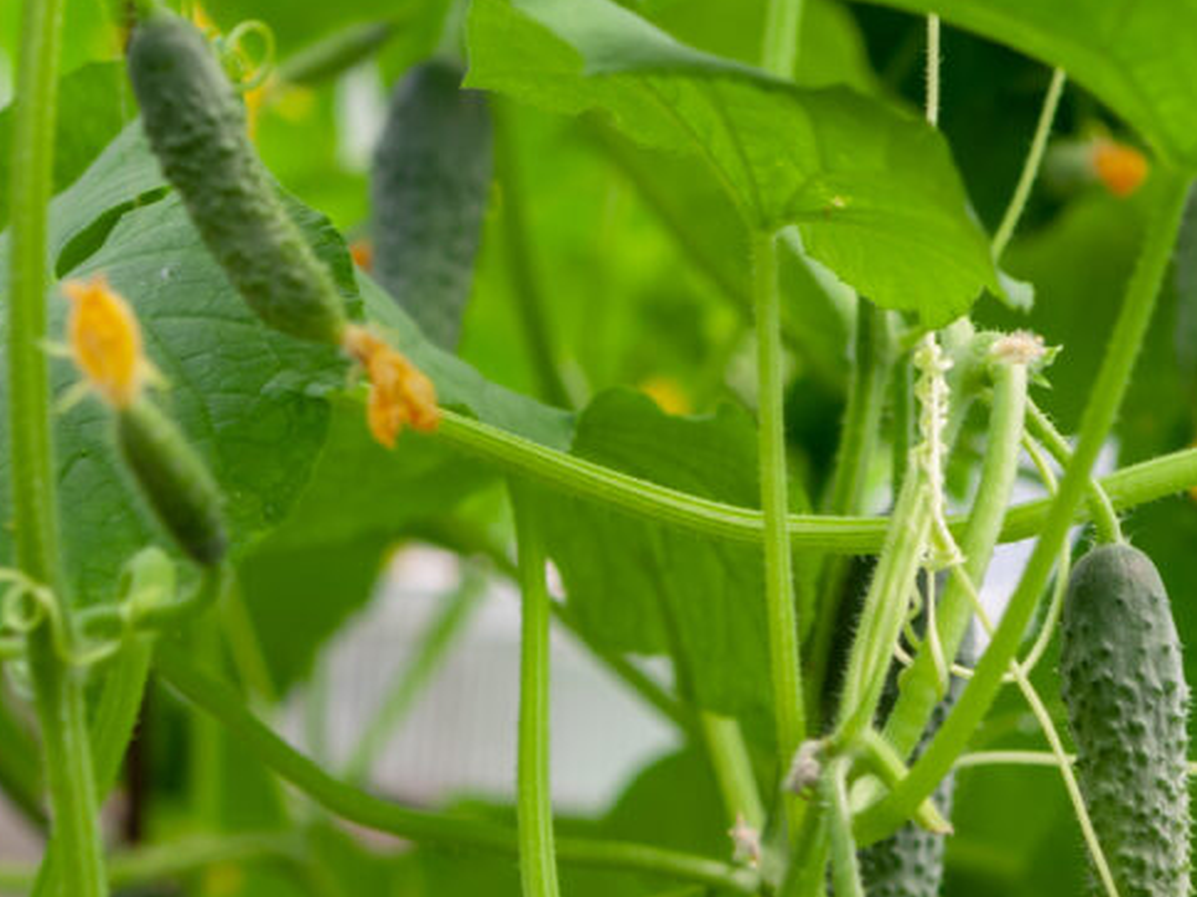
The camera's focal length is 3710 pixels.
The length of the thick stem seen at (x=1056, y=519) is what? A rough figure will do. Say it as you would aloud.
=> Twelve centimetres.
